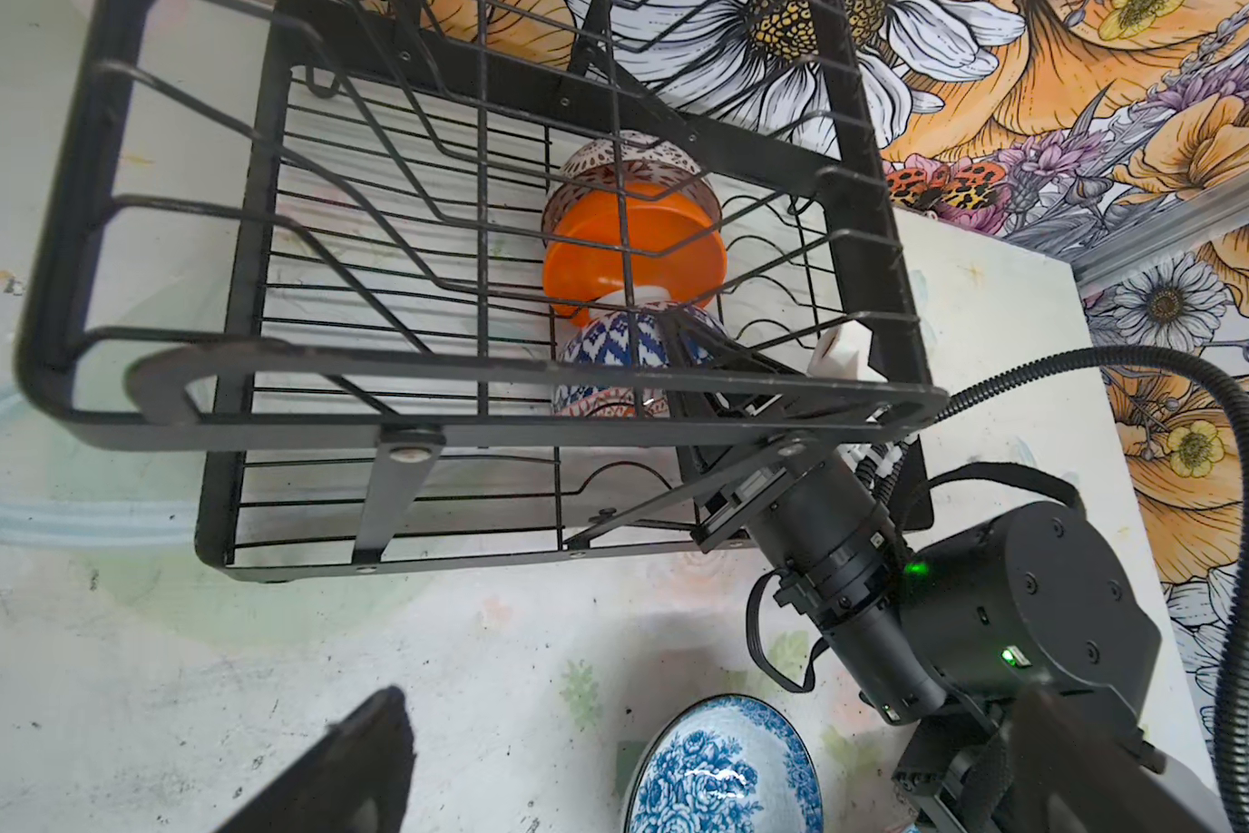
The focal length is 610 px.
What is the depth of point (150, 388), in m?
0.104
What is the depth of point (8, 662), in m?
0.249
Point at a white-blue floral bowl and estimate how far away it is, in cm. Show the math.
Pixel: (721, 830)
Edges: (626, 818), (822, 818)
Span in the image = 822 - 626 = 196 px
Actual span ~ 10.8 cm
Distance from the camera = focal length * actual span / span in the image = 610 * 10.8 / 196 = 33.6 cm
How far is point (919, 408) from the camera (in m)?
0.201
